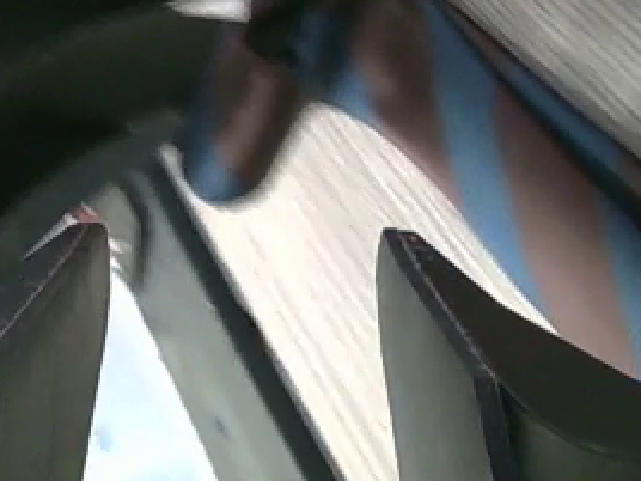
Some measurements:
From the viewpoint of this photo, the spot at x=455, y=326 is 4.0 in away.
For the spot at x=367, y=101 versus the spot at x=498, y=56, closer to the camera is the spot at x=498, y=56.
Along the camera's viewing axis, the spot at x=135, y=300 is 19.9 in out.
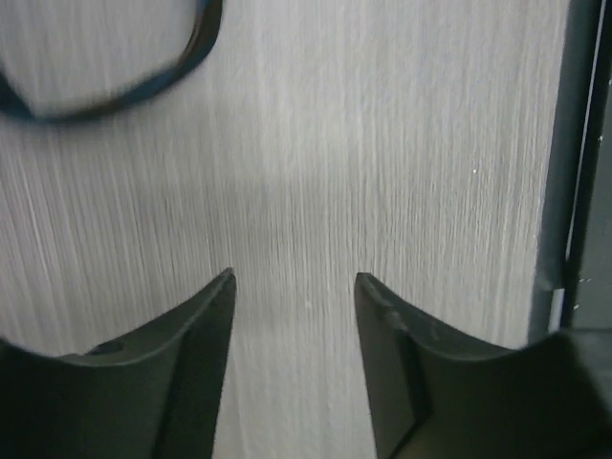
From the viewpoint of this photo, the spot at x=294, y=219 is 9.4 in away.
For the spot at x=566, y=72 versus the spot at x=426, y=331, closer to the camera is the spot at x=426, y=331.
Along the camera's viewing axis, the spot at x=404, y=105 is 9.3 in out.
